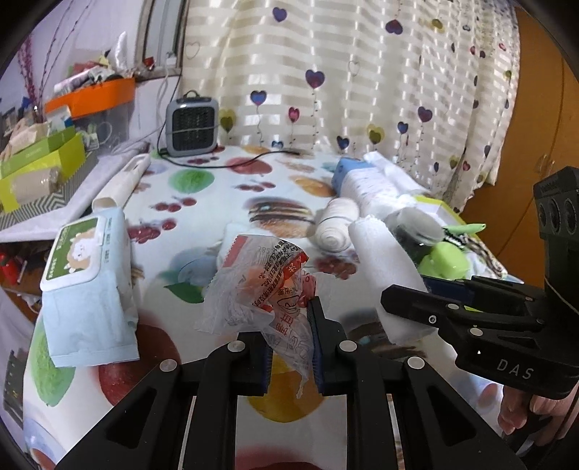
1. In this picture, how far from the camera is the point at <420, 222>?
9.8 in
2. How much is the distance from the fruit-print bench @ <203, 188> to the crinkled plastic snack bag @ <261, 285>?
11.8 in
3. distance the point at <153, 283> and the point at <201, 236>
3.3 in
